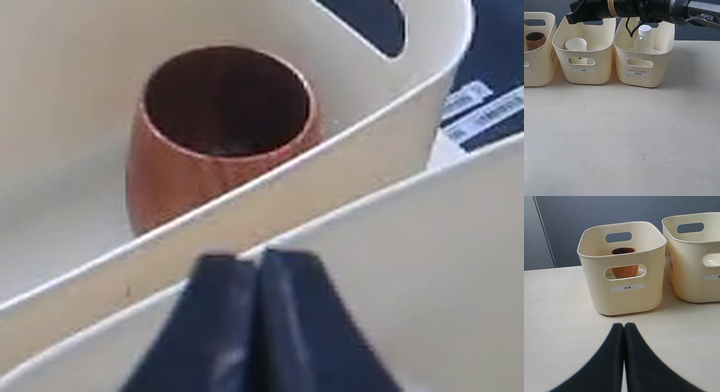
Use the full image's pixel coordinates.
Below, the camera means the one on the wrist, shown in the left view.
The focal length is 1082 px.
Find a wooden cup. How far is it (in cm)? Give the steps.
Pixel: (223, 137)
Edge pixels: (125, 163), (298, 74)
Apparent size = sqrt((298 - 125)^2 + (163 - 74)^2) = 195 px
Real size: about 7.2 cm
Depth = focal length * real size / apparent size = 1082 * 7.2 / 195 = 40.0 cm
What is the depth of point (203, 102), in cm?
41.5
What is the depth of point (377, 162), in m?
0.308
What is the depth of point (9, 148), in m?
0.447
